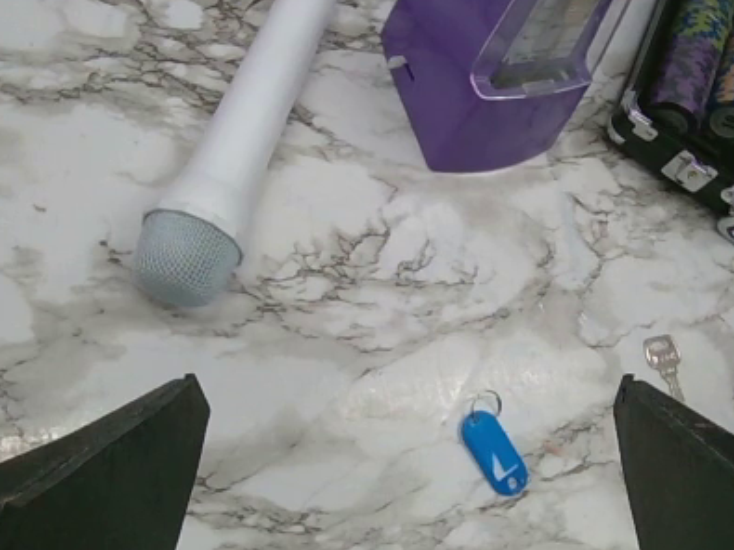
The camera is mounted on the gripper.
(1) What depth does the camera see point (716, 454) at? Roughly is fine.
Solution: ~4 inches
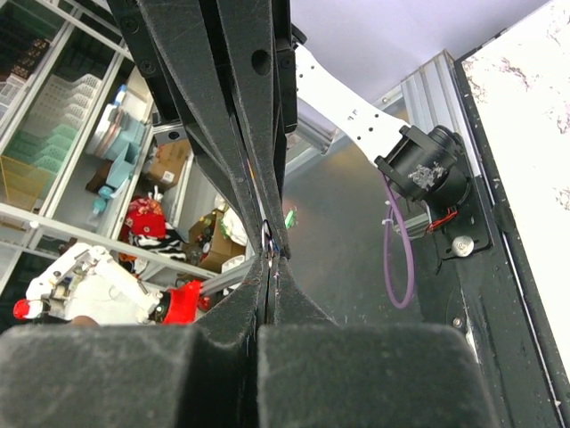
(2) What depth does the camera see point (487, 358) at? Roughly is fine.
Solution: ~16 inches
